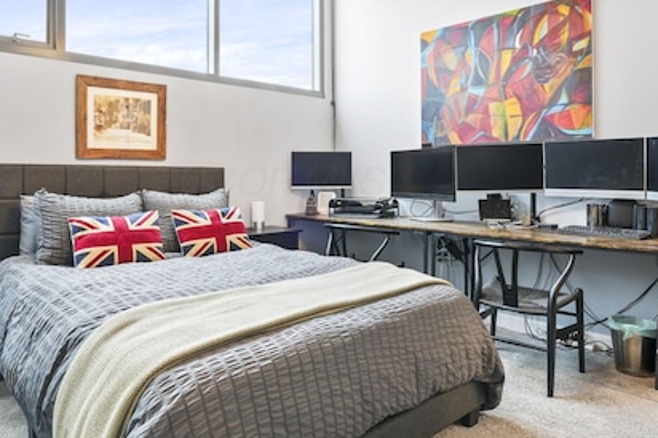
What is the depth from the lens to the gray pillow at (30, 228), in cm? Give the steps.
Opposite edges: (30, 195), (28, 255)
Real size across the line of sight ≈ 35.7 cm
Size in the image = √((30 − 28)² + (255 − 195)²) = 60 px
Focal length ≈ 480 px
Distance from the camera = focal length × real size / size in the image = 480 × 35.7 / 60 = 285.6 cm
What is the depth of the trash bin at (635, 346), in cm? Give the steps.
Opposite edges: (631, 316), (631, 375)
Real size across the line of sight ≈ 34.3 cm
Size in the image = 375 − 316 = 59 px
Distance from the camera = focal length × real size / size in the image = 480 × 34.3 / 59 = 279.1 cm
